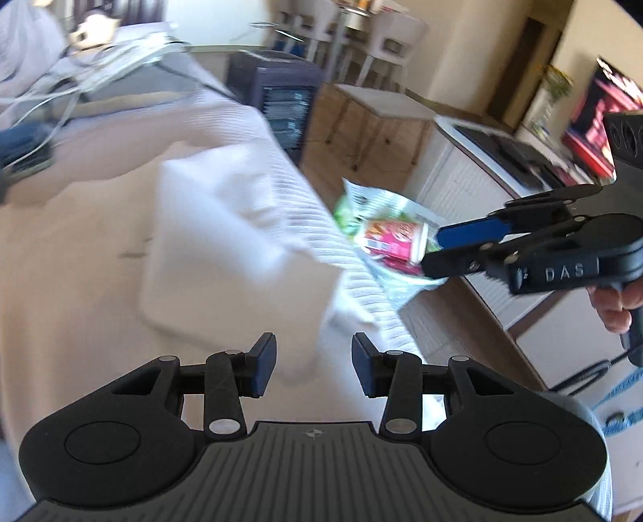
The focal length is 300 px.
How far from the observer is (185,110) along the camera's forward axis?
1.403 feet

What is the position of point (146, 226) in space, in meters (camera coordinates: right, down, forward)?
(-0.149, -0.043, 0.245)

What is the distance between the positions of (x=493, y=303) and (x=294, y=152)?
79.5 cm

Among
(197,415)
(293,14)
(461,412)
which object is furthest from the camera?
(293,14)

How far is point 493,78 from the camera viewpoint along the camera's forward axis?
273.5 centimetres

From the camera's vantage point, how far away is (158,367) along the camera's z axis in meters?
0.09

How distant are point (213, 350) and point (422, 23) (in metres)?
2.63

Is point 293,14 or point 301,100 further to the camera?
point 293,14

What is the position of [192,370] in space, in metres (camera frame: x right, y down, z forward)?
(-0.039, 0.032, 0.091)

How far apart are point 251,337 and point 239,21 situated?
3.60 metres

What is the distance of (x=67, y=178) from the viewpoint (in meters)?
0.27

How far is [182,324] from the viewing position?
0.20 m

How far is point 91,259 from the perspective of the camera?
0.19 m

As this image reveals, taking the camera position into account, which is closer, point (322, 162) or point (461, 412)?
point (461, 412)

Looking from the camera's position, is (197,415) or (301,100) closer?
(197,415)

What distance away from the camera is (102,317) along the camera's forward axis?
0.17m

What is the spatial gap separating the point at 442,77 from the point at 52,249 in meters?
3.44

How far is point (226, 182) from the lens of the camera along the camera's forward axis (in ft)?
0.91

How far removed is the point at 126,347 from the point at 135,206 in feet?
0.47

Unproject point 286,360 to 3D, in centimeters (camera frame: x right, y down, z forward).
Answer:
(-1.7, 5.9, 20.0)

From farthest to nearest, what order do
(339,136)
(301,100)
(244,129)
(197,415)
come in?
(339,136), (301,100), (244,129), (197,415)

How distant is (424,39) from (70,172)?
3.34 meters

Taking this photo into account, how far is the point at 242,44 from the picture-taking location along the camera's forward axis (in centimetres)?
263.7
